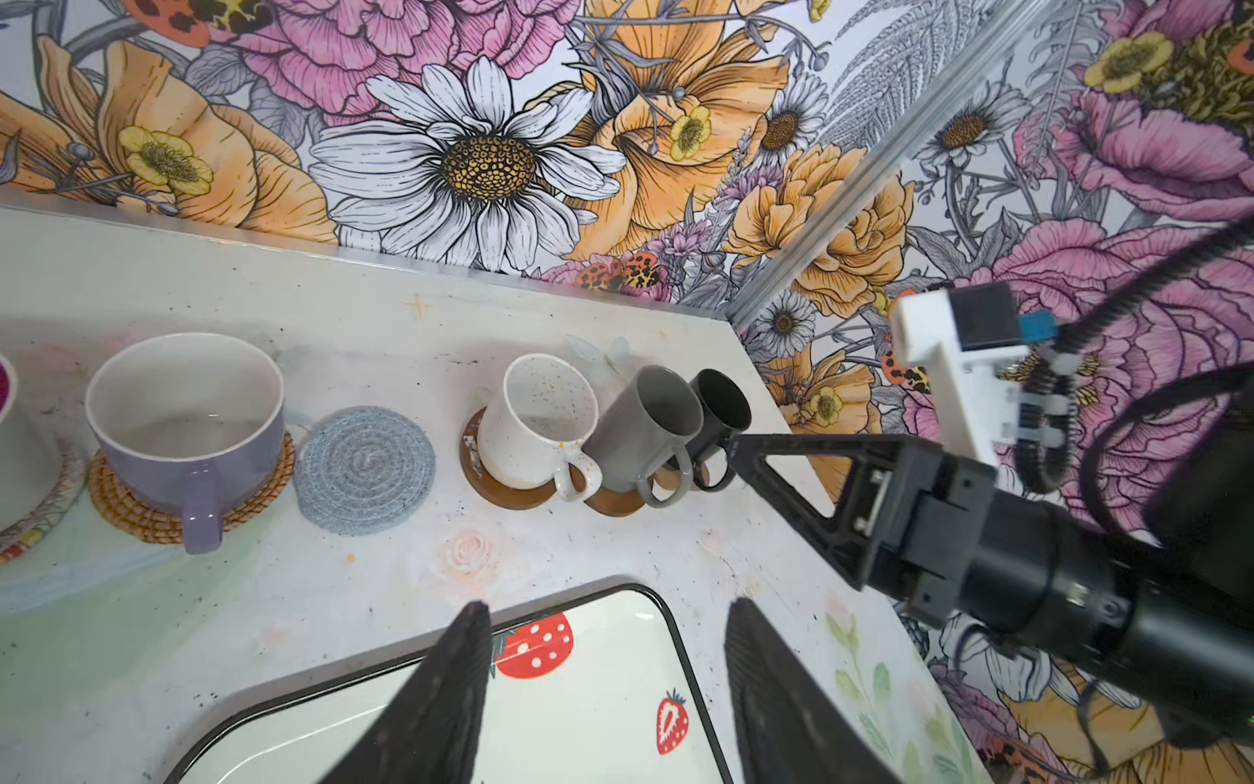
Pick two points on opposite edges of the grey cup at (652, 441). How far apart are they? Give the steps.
Real size: about 12.9 cm
Edges: (621, 492), (688, 384)
Size in the image = sqrt((688 - 621)^2 + (492 - 384)^2) = 127 px
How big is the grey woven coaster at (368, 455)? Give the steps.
Real size: about 10.7 cm
Edges: (352, 408), (377, 532)
Size in the image = sqrt((377 - 352)^2 + (532 - 408)^2) = 126 px
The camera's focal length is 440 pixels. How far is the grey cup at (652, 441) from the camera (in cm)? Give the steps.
Distance = focal length * real size / size in the image = 440 * 12.9 / 127 = 44.7 cm
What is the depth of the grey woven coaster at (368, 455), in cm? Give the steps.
Distance = focal length * real size / size in the image = 440 * 10.7 / 126 = 37.4 cm
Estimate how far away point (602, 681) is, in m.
0.369
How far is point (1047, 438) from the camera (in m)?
0.202
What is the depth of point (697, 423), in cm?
44.0
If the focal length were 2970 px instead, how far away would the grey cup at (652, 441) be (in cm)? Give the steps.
Distance = focal length * real size / size in the image = 2970 * 12.9 / 127 = 301.7 cm
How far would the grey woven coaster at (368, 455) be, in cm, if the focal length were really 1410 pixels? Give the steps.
Distance = focal length * real size / size in the image = 1410 * 10.7 / 126 = 119.7 cm
